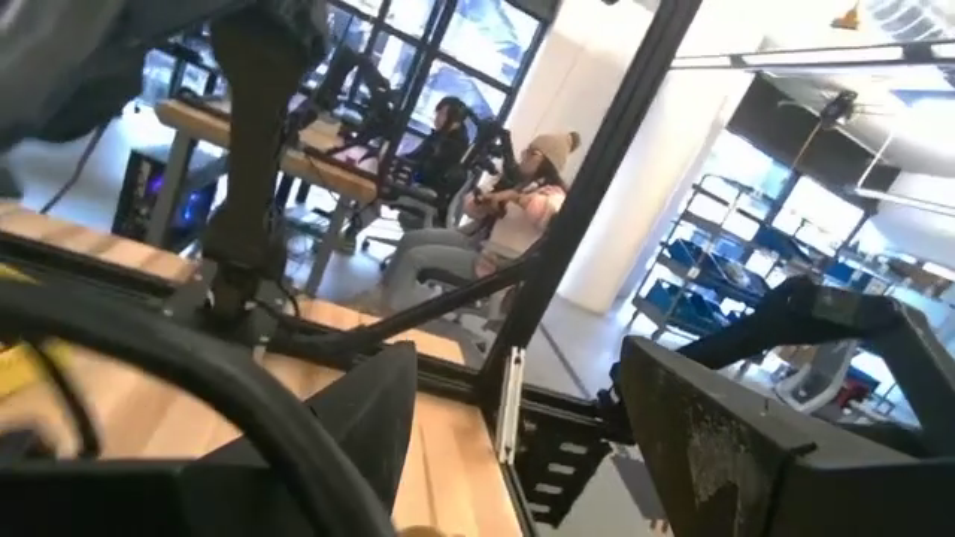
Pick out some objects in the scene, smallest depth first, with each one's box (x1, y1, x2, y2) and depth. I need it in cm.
wooden workbench: [0, 203, 521, 537]; 53.0 cm
wooden workbench: [155, 100, 376, 203]; 168.9 cm
blue storage bin: [646, 280, 728, 336]; 420.8 cm
blue storage bin: [751, 225, 812, 264]; 442.9 cm

